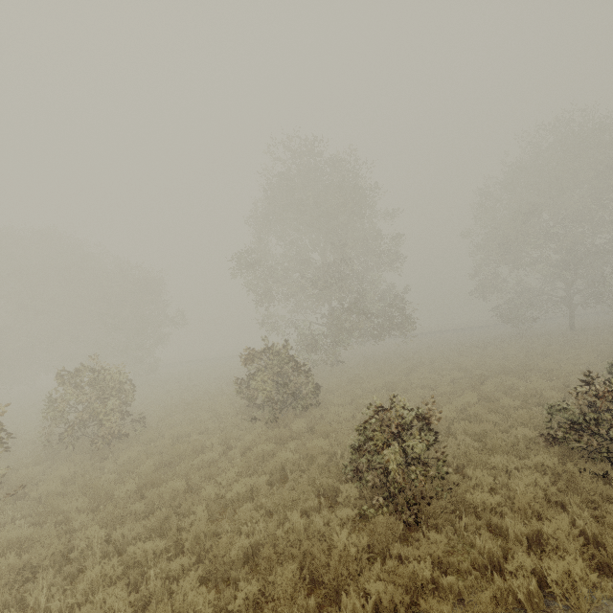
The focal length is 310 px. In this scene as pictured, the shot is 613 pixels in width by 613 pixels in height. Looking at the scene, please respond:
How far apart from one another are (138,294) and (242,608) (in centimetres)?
2962

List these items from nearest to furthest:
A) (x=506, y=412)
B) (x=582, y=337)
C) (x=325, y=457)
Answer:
(x=325, y=457) → (x=506, y=412) → (x=582, y=337)

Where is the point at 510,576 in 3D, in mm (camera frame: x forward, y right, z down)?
(4578, 3054, 4027)

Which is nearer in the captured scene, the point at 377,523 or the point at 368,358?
the point at 377,523

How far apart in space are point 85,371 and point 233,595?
11.0 meters

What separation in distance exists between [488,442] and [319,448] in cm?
455

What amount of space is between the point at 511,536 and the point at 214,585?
4978 millimetres

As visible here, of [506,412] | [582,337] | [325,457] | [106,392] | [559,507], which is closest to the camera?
[559,507]

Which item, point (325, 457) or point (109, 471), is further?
point (109, 471)

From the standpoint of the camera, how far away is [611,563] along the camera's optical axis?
4352mm

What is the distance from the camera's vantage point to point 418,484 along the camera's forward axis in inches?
217

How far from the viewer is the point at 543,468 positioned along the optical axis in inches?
262

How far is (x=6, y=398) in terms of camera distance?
30.7m

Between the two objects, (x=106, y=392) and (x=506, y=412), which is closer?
(x=506, y=412)

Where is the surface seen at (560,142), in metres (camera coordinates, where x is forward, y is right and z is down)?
(23.34, 19.37, -12.51)

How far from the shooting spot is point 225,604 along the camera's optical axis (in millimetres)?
4461

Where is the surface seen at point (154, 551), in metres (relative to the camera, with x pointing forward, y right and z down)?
(5.89, -2.92, 4.70)

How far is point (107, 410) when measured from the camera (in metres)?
11.3

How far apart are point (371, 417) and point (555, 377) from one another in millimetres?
11834

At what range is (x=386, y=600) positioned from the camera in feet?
13.9

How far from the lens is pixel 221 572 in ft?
16.8

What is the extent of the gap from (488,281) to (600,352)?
51.1ft

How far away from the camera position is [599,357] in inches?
662
